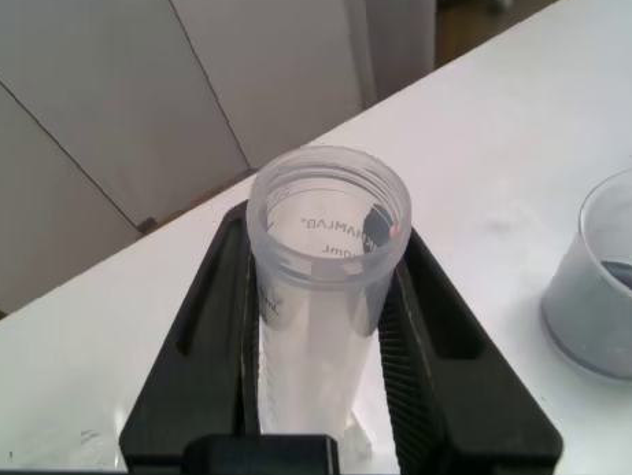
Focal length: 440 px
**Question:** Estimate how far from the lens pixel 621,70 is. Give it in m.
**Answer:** 0.394 metres

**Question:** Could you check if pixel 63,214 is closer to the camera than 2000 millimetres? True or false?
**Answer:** True

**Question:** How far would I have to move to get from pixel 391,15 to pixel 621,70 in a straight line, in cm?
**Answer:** 81.7 centimetres

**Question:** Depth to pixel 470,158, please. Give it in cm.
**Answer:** 37.6 centimetres

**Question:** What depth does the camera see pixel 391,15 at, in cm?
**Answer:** 110.2 centimetres

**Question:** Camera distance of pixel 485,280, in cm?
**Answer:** 31.8 centimetres

